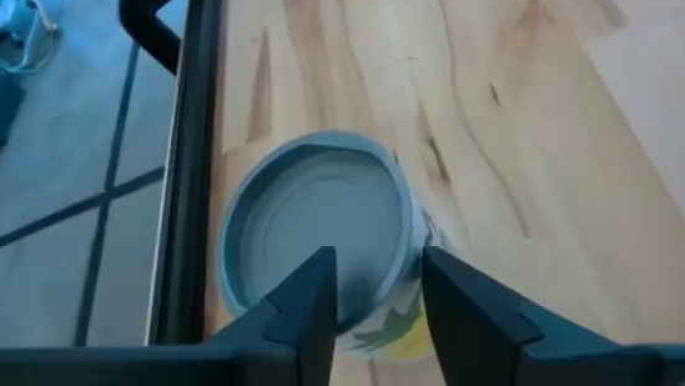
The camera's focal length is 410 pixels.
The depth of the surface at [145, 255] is 1.6 m.
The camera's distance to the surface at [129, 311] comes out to 1.5 m.
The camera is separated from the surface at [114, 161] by 1.9 m.
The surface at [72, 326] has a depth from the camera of 1.6 m.
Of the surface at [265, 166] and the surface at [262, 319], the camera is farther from the surface at [265, 166].
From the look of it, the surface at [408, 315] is 0.1 m from the camera.
